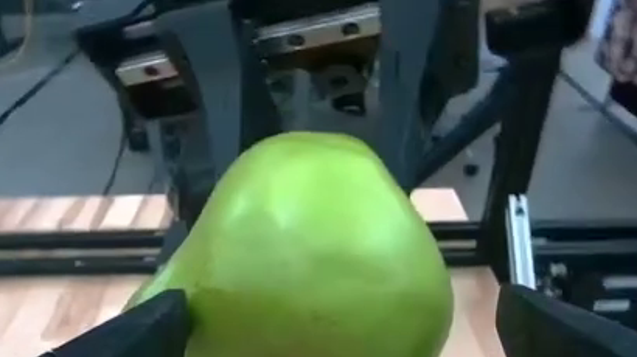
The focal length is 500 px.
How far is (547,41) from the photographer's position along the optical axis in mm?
195

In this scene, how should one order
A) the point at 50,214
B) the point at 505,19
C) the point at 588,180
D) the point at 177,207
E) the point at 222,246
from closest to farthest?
the point at 222,246
the point at 505,19
the point at 177,207
the point at 50,214
the point at 588,180

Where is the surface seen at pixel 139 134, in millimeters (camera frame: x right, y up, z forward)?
(-969, 236, 2692)

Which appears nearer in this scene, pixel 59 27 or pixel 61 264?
pixel 61 264

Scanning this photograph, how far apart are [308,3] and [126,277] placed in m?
0.538

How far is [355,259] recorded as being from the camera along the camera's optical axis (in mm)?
99

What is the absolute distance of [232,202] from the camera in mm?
108

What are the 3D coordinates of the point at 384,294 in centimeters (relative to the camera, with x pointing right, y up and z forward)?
(1.3, -2.3, 9.8)

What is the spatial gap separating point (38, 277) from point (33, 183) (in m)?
2.134

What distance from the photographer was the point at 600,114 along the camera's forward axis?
117.92 inches

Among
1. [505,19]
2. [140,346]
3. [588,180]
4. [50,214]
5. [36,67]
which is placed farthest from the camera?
[36,67]

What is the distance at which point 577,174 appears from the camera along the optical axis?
2.409m

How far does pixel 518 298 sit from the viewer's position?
98 mm

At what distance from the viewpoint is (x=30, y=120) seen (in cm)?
315.1

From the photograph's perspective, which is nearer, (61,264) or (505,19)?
(505,19)

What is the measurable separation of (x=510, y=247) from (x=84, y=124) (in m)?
3.018

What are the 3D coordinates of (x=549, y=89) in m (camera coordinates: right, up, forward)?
(0.226, 0.087, 0.514)

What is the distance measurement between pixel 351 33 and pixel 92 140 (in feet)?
9.806

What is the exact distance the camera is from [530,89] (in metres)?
0.511

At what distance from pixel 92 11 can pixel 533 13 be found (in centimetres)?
16.3

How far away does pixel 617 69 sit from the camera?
2.809 metres
